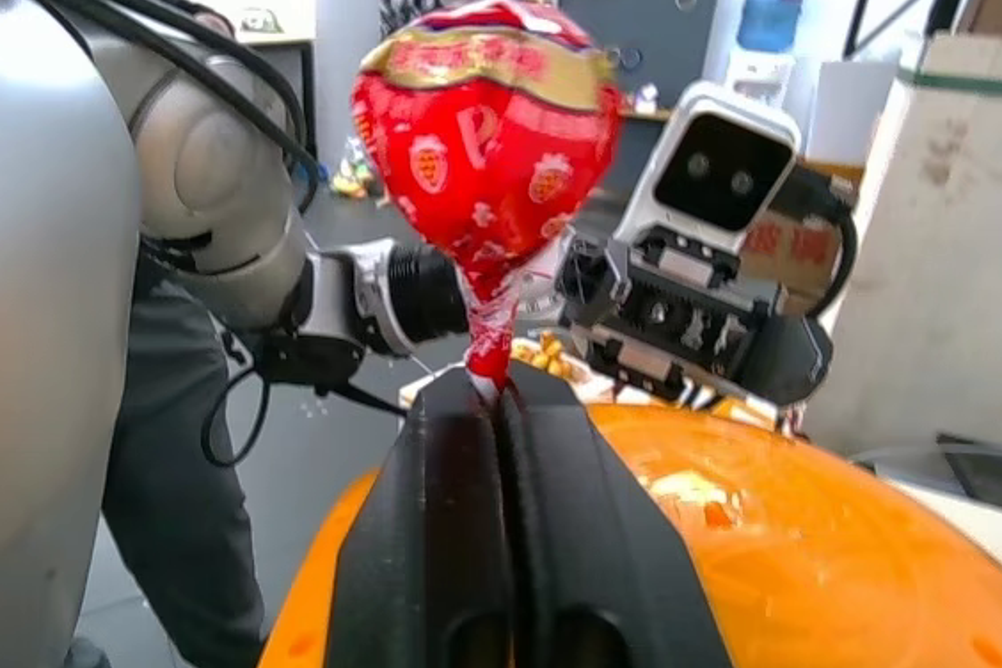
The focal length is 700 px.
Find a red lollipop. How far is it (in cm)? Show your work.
Pixel: (487, 105)
Edge pixels: (413, 225), (616, 130)
Span in the image = sqrt((616 - 413)**2 + (225 - 130)**2) = 224 px
Actual span ~ 2.6 cm
Depth = focal length * actual span / span in the image = 700 * 2.6 / 224 = 8.1 cm
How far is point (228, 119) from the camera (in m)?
0.266
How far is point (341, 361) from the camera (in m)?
0.386
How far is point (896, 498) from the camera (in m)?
0.142
